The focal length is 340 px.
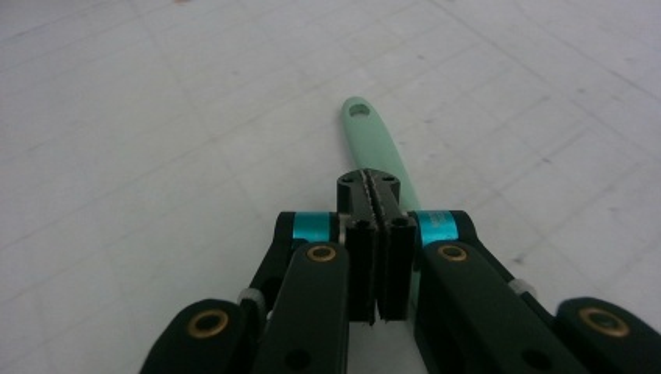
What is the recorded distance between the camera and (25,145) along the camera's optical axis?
0.451 feet

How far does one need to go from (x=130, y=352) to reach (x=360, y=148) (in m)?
0.093

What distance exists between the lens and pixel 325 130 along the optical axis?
0.133 meters

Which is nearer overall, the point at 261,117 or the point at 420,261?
the point at 420,261

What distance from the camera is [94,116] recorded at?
0.143 metres

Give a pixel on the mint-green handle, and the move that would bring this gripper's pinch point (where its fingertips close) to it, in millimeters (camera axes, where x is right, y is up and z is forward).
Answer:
[376,144], offset (7, 21, 2)

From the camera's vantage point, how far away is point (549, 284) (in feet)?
0.328

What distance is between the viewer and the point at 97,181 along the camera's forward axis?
127mm

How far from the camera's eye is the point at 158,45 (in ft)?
0.536

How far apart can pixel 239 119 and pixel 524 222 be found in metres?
0.111

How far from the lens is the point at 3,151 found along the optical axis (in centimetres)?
13.7

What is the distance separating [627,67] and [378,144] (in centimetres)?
11.6

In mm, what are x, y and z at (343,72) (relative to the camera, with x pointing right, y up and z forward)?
(6, 50, 148)

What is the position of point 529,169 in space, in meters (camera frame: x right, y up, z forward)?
(0.070, 0.006, 0.119)

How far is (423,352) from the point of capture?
0.244 ft

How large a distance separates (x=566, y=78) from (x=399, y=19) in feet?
0.254

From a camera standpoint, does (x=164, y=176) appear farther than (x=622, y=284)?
Yes

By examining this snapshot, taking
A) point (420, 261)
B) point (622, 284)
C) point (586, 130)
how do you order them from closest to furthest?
point (420, 261) → point (622, 284) → point (586, 130)
